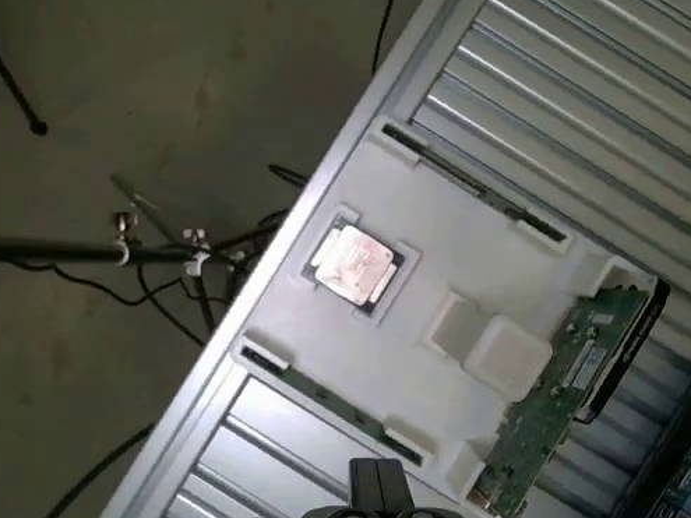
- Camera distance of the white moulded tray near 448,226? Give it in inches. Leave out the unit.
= 14.5
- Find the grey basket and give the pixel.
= Not in view.
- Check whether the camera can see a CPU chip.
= Yes.
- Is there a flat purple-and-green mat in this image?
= No.
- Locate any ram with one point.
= 570,390
